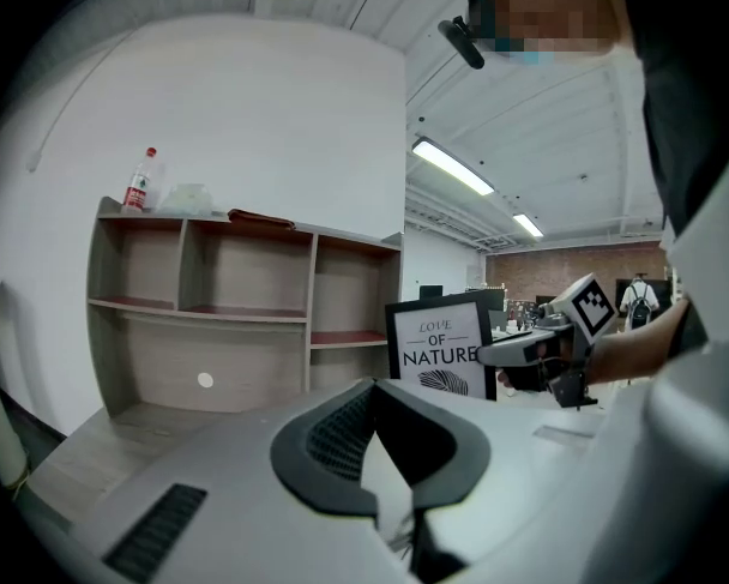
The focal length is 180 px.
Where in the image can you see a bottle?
[134, 180]

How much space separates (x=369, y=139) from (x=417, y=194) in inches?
104.03

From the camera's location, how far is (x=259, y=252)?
0.49 meters

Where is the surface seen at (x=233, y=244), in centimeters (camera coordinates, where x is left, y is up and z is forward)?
(38.3, 13.9, 45.3)

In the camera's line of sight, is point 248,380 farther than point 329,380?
No

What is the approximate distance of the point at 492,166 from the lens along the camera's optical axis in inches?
75.86

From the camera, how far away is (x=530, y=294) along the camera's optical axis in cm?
372.1

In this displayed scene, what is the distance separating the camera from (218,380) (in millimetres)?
437

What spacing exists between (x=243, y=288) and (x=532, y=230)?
15.451 feet

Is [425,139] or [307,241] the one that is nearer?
[307,241]

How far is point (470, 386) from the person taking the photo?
0.21 meters

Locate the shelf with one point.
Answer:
[247,312]

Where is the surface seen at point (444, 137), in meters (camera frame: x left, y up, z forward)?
(-0.940, 1.843, 1.640)

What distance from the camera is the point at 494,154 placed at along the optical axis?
169.6 cm

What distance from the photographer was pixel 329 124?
0.55 meters

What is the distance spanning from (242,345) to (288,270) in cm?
26.7

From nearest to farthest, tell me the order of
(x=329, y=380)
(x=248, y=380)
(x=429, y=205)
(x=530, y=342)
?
1. (x=530, y=342)
2. (x=248, y=380)
3. (x=329, y=380)
4. (x=429, y=205)

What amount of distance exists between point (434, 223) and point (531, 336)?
4.24m

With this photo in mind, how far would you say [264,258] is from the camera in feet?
1.62
